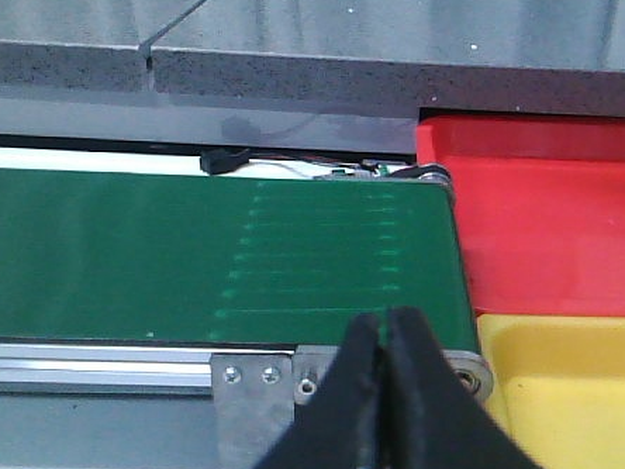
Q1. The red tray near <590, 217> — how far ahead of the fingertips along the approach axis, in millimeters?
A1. Approximately 371 millimeters

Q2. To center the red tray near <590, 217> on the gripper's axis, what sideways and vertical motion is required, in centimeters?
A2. Right: 15.0 centimeters and down: 13.6 centimeters

